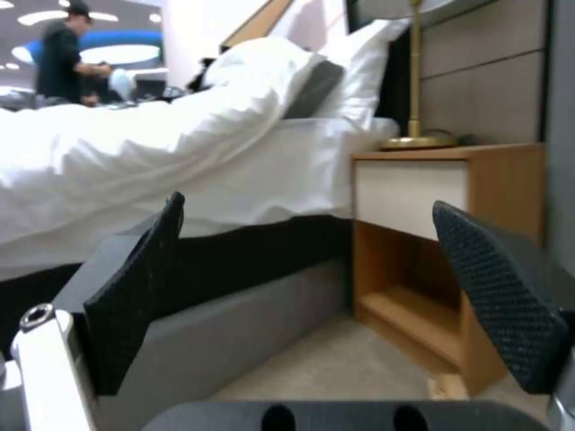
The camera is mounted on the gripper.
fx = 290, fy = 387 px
1. How far is the spot at pixel x=495, y=379 from the spot at pixel x=241, y=228? Answer in mm.
About 650 millimetres.
2. In three-dimensional space, how far apart are the spot at pixel x=336, y=204 and the spot at pixel x=188, y=63? Answer in mm.
About 2670 millimetres.
3. Please give distance of the spot at pixel x=213, y=70 from the spot at pixel x=256, y=279. Answer in mm.
About 506 millimetres.
4. So how far away from us is the spot at pixel x=188, y=63 in this picture? Answer in mm.
About 2981 millimetres.
5. How far from the camera would you say the spot at pixel x=495, y=379 is? Answer in mm.
About 658 millimetres.
